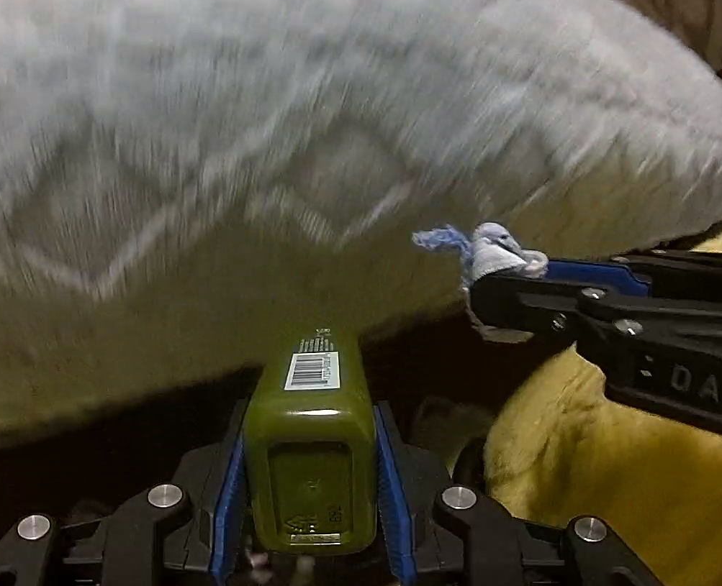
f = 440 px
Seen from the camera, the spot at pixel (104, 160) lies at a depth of 11.7 centimetres.
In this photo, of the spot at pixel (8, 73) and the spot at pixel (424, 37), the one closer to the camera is the spot at pixel (8, 73).
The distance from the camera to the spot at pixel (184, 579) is 5.8 centimetres.
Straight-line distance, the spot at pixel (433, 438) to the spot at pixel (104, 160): 51.1 centimetres.
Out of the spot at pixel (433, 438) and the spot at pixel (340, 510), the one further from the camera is the spot at pixel (433, 438).
